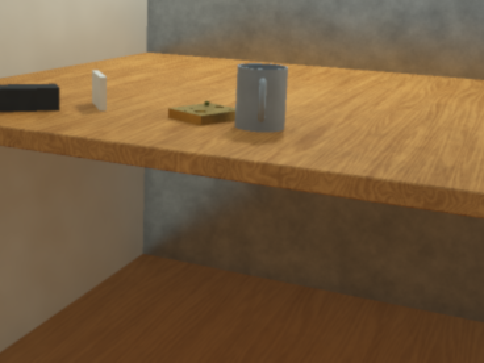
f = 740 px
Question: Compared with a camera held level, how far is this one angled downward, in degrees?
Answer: approx. 16°

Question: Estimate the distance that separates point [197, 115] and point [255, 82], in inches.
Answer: approx. 4.2 inches

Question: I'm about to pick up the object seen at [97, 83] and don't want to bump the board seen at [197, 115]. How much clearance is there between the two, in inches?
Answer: approx. 4.4 inches

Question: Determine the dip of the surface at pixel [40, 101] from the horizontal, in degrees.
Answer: approx. 90°

